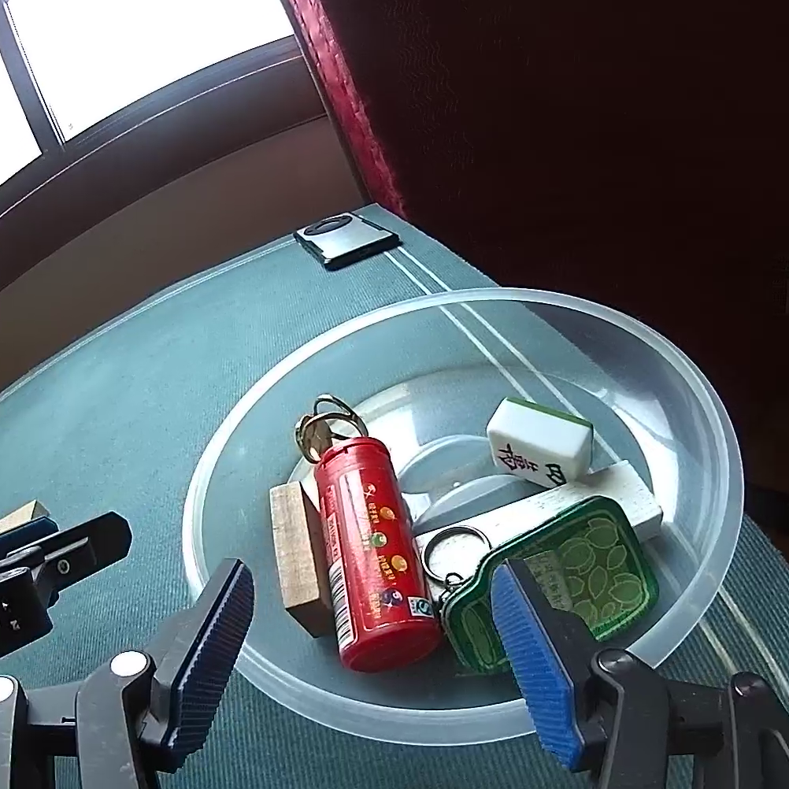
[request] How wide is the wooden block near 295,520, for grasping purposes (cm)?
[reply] Around 1.8 centimeters, I'd say.
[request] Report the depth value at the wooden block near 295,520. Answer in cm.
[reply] About 18.4 centimeters.
